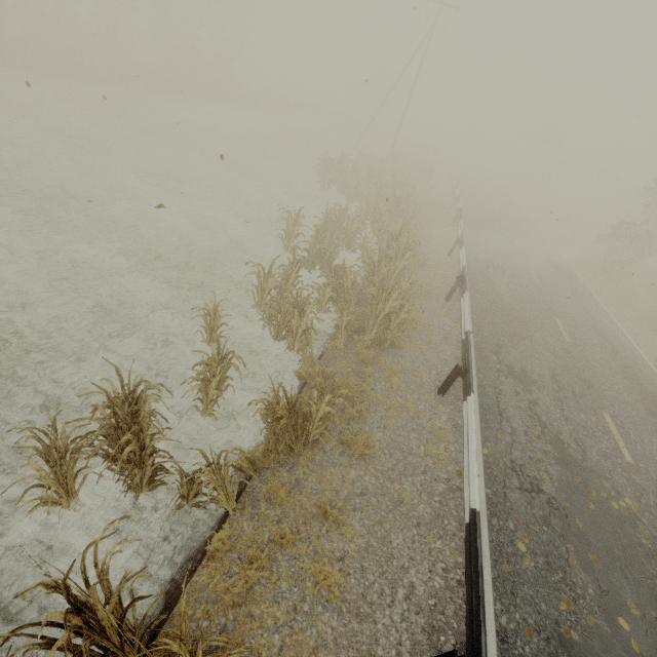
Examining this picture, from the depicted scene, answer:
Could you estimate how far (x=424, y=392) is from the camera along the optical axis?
7738 mm

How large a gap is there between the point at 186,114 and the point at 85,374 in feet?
87.3

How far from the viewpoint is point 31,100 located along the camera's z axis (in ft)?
57.5

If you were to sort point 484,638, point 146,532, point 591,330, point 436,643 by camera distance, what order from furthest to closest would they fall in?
point 591,330
point 146,532
point 436,643
point 484,638

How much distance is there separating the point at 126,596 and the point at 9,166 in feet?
47.6

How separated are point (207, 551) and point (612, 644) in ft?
18.5

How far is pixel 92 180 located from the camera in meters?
12.6

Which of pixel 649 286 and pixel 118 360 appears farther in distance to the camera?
pixel 649 286

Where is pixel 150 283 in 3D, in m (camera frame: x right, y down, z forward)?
(-4.79, -1.20, 8.84)

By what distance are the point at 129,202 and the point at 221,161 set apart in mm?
8603

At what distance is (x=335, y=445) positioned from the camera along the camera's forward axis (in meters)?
5.94

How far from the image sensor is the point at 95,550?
9.79 ft

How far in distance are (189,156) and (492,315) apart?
1743 cm

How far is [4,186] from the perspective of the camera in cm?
1041

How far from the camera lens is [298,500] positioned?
5.03m

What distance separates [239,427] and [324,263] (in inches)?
256

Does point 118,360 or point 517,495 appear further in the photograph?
point 118,360

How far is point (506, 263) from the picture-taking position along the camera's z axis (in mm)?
16609

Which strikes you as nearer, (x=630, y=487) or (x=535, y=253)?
(x=630, y=487)

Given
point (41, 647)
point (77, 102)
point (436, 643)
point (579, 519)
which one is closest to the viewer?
point (41, 647)

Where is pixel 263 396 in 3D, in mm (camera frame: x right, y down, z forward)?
(-1381, 1446, 6957)

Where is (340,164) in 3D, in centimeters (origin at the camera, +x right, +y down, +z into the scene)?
(78, -1079, 2166)

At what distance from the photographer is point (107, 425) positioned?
398 centimetres
